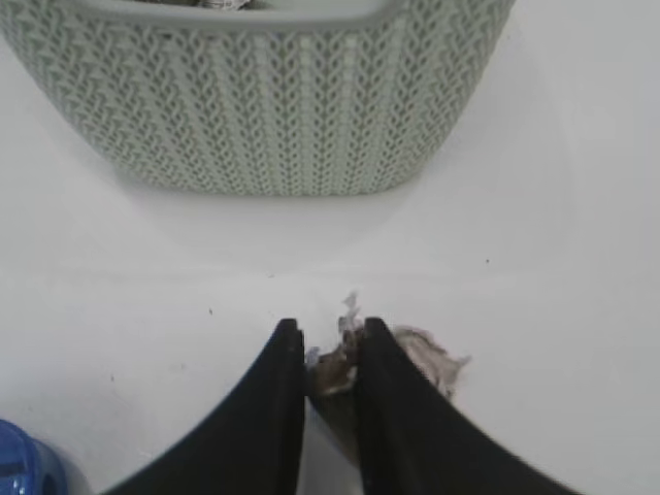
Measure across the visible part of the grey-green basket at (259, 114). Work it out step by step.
Actual size: about 12.2 cm
Edges: (48, 98), (469, 98)
Size in the image = 469 - 48 = 421 px
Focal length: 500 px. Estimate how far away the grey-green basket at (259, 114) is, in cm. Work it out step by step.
Distance from the camera = focal length * actual size / size in the image = 500 * 12.2 / 421 = 14.5 cm
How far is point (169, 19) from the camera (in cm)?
11.3
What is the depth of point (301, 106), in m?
0.136
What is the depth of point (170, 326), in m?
0.150
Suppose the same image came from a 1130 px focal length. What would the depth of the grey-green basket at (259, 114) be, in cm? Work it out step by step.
Distance from the camera = focal length * actual size / size in the image = 1130 * 12.2 / 421 = 32.7 cm
